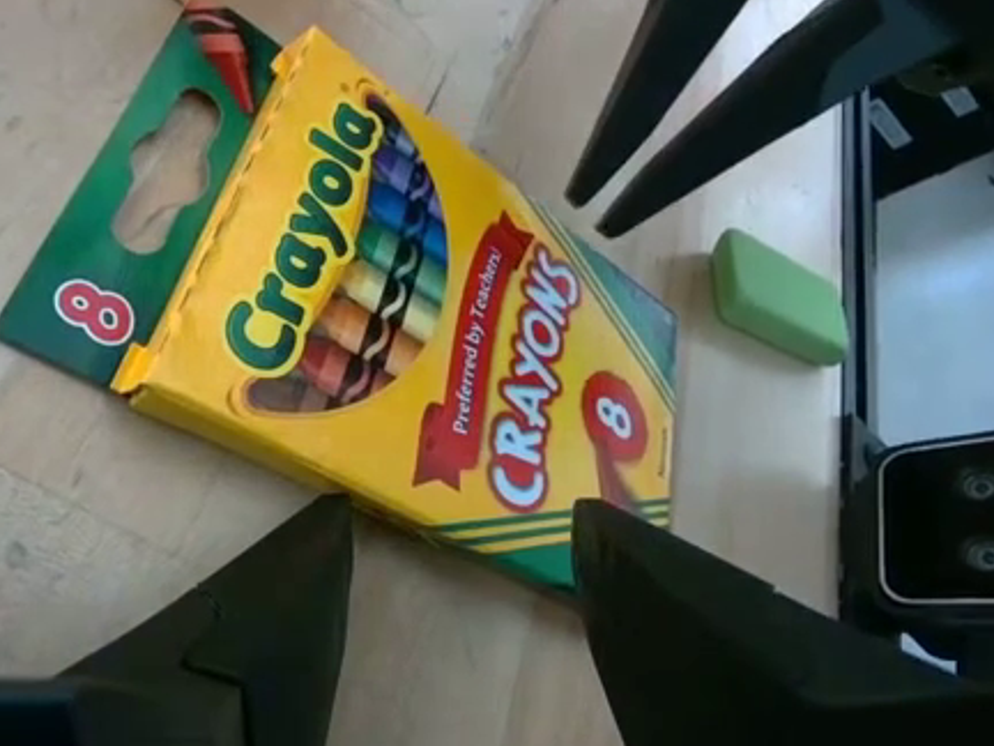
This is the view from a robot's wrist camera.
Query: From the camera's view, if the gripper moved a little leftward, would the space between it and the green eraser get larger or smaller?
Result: larger
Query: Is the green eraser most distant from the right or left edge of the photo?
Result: left
